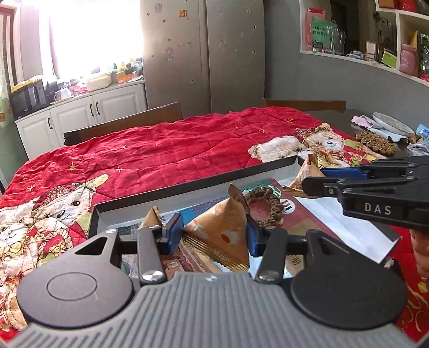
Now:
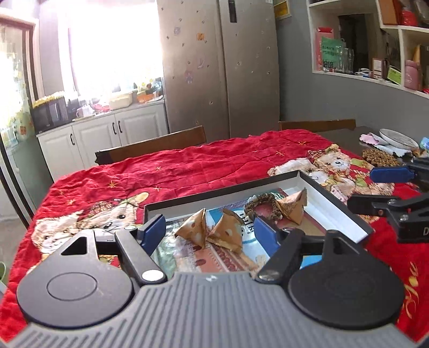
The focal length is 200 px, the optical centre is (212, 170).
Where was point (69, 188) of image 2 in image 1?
[31, 173]
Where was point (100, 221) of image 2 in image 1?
[54, 209]
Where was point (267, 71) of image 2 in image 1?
[253, 50]
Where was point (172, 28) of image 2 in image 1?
[153, 4]
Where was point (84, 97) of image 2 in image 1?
[63, 79]
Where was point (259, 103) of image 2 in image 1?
[243, 83]
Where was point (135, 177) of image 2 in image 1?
[97, 158]
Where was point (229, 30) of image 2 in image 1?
[214, 7]
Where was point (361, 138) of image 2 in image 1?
[352, 120]
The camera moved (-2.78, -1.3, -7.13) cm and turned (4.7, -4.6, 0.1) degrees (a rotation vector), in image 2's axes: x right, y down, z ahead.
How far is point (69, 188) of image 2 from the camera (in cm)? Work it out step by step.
Match in image 1: (31, 173)
Lens distortion: too large to triangulate
Depth by eye ≈ 46.8 cm
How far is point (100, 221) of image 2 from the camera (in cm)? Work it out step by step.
Match in image 1: (54, 209)
Lens distortion: too large to triangulate
Depth by eye ≈ 35.3 cm
